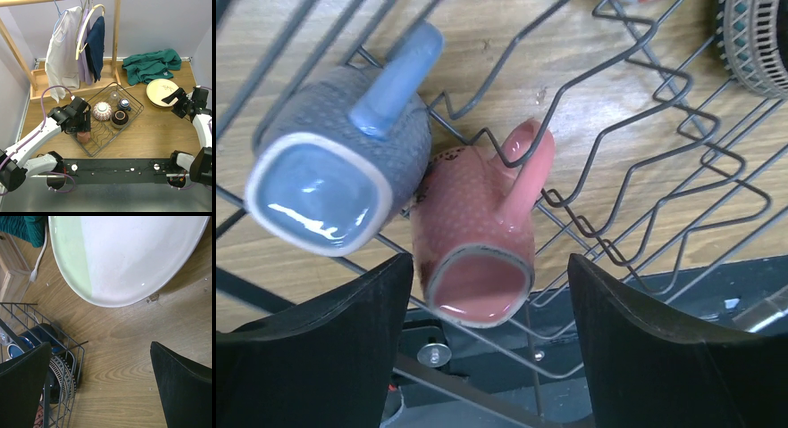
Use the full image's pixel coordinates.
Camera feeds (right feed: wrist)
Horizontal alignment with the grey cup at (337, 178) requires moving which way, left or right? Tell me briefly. I'd say left.
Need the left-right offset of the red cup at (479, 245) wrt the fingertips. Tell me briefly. It's 0.3 centimetres to the left.
